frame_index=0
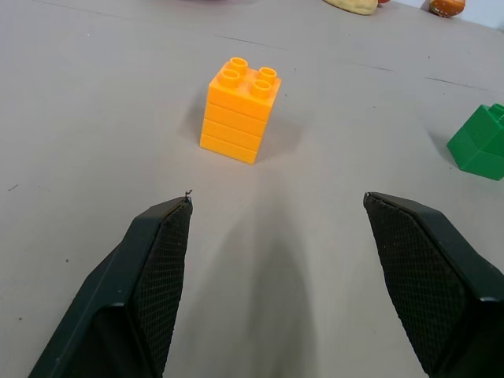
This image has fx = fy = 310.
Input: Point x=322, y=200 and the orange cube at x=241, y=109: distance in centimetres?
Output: 6.5 centimetres
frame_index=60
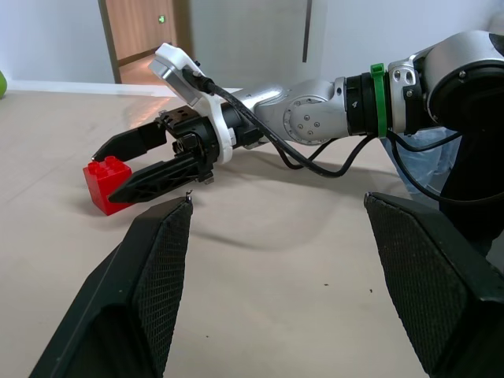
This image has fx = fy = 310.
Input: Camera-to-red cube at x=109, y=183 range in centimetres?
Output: 25.8 centimetres
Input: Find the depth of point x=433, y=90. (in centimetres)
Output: 24.7 centimetres
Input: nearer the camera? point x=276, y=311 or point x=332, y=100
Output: point x=276, y=311
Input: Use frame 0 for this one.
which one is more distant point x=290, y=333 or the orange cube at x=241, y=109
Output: the orange cube at x=241, y=109
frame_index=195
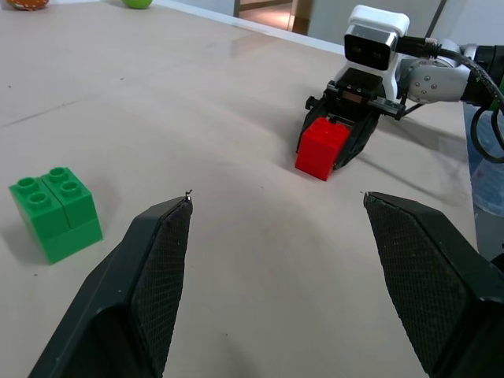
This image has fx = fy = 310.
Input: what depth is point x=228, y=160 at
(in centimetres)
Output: 27.6 centimetres
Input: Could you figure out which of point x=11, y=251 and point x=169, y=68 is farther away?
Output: point x=169, y=68
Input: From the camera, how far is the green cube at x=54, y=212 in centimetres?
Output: 15.7 centimetres
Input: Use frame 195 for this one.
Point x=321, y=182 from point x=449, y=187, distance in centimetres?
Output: 13.0 centimetres
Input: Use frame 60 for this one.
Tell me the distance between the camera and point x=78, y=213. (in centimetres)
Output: 27.5 centimetres
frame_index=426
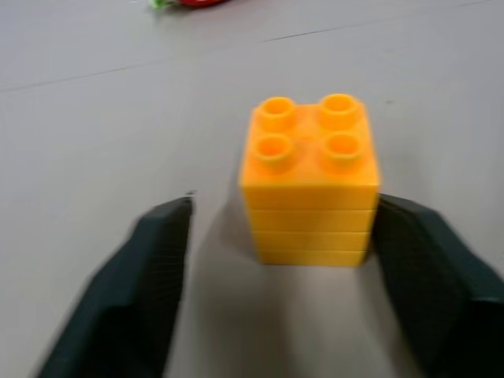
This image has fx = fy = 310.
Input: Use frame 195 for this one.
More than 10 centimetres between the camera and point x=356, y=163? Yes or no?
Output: yes
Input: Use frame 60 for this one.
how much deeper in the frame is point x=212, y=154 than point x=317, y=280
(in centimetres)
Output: 6.4 centimetres
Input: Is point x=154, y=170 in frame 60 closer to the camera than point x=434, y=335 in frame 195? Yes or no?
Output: no
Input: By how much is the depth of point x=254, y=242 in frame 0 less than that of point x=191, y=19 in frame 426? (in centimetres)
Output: 9.6 centimetres
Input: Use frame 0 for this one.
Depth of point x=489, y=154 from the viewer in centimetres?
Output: 20.5 centimetres
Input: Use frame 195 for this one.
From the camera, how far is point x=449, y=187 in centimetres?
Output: 29.3 centimetres
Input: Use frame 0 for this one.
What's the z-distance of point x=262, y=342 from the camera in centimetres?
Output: 10.9 centimetres
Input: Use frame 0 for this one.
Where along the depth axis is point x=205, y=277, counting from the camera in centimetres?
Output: 12.2 centimetres
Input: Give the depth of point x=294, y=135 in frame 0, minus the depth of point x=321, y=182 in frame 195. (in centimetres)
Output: -6.0 centimetres
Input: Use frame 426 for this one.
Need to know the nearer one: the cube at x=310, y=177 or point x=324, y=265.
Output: the cube at x=310, y=177
